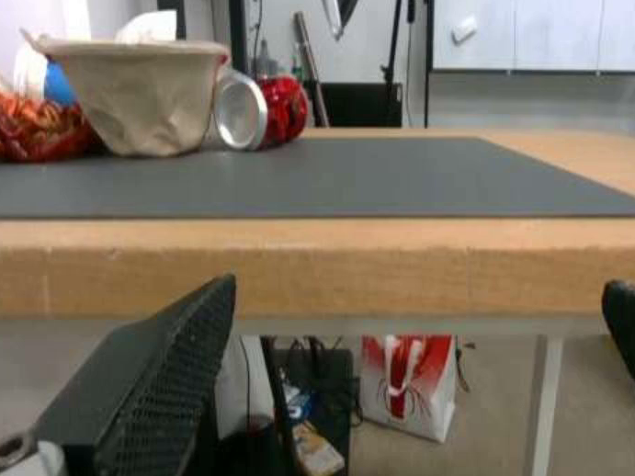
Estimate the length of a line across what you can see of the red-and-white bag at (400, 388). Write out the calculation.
Actual span ≈ 30.3 cm
Edge pixels: (360, 388), (455, 388)
Span in the image = 455 − 360 = 95 px
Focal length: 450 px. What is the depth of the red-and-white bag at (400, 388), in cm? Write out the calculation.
Depth = focal length × actual span / span in the image = 450 × 30.3 / 95 = 143.5 cm
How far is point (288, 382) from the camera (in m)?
1.47
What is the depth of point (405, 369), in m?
1.35
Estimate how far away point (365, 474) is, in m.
1.26
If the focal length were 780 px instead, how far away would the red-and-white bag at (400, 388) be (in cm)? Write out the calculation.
Depth = focal length × actual span / span in the image = 780 × 30.3 / 95 = 248.8 cm
